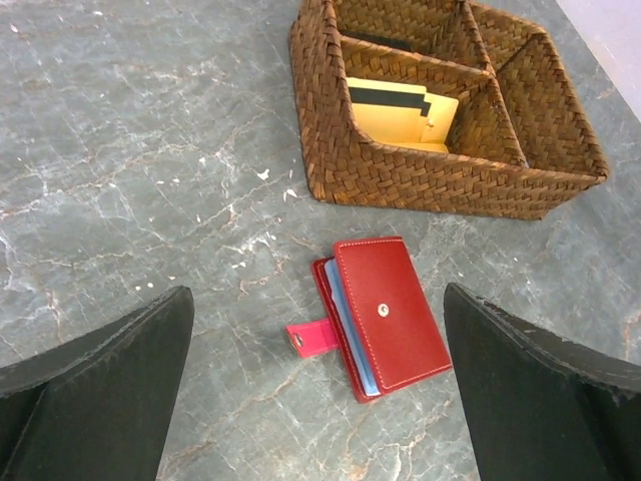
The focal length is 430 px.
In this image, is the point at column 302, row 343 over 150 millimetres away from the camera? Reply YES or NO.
YES

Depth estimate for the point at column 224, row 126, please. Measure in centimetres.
Depth: 33.5 centimetres.

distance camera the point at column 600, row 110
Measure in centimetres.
Approximately 58.6 centimetres.

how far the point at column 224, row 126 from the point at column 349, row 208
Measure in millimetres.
My estimate is 116 millimetres.

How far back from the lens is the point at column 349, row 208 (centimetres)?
It's roughly 34.9 centimetres from the lens.

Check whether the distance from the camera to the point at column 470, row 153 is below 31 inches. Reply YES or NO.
YES

